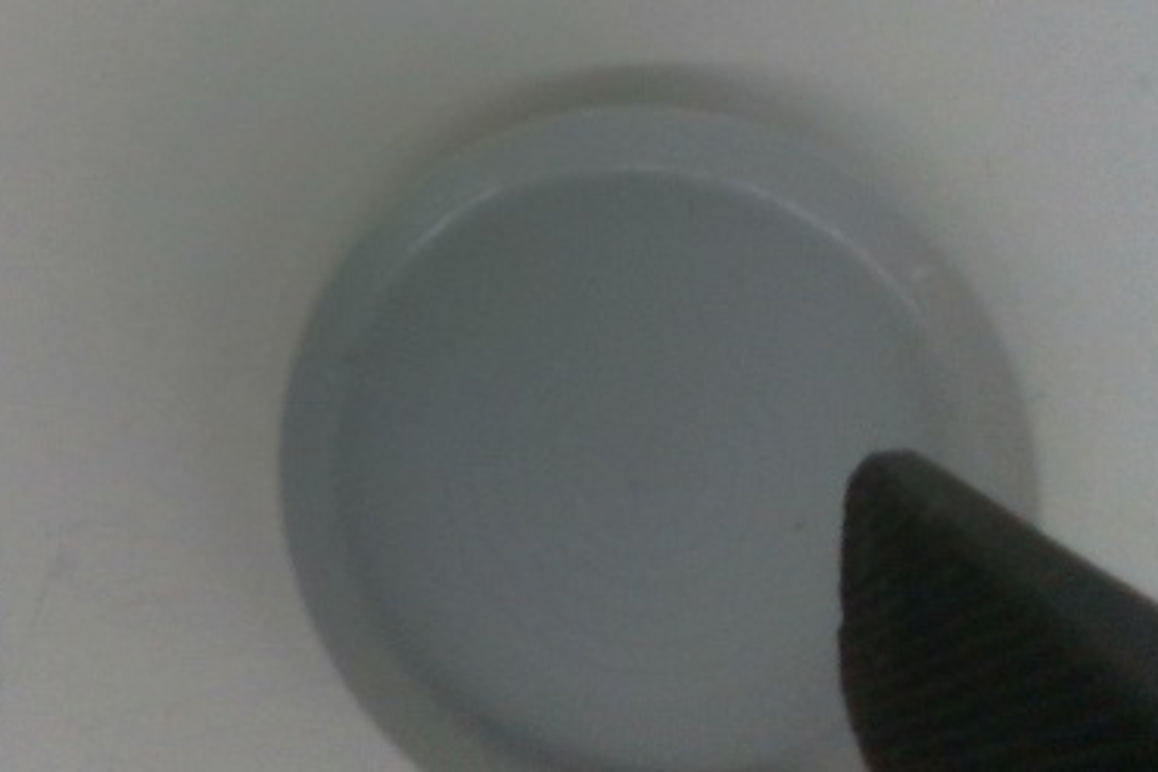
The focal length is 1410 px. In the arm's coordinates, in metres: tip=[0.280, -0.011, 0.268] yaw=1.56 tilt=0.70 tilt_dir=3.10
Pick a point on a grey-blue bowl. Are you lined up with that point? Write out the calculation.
Grey-blue bowl: pixel (649, 428)
Going straight down, the gripper lands at: (390, 658)
Error right in the picture ≈ 0.068 m
Error up in the picture ≈ 0.054 m
Picture right, in the arm's axes = (cos(yaw), sin(yaw)) = (cos(1.56), sin(1.56)) = (0.011, 1.000)
Picture up, in the arm's axes = (-sin(yaw), cos(yaw)) = (-1.000, 0.011)
Move = error right × picture right + error up × picture up = 0.068 × (0.011, 1.000) + 0.054 × (-1.000, 0.011) = (-0.053, 0.069) m
Goal = tip + move = (0.280, -0.011) + (-0.053, 0.069) = (0.227, 0.058) m
Length of the move = √((-0.053)² + 0.069²) = 0.087 m
Lined up (within 0.02 m)? 0.087 ≥ 0.02, so no
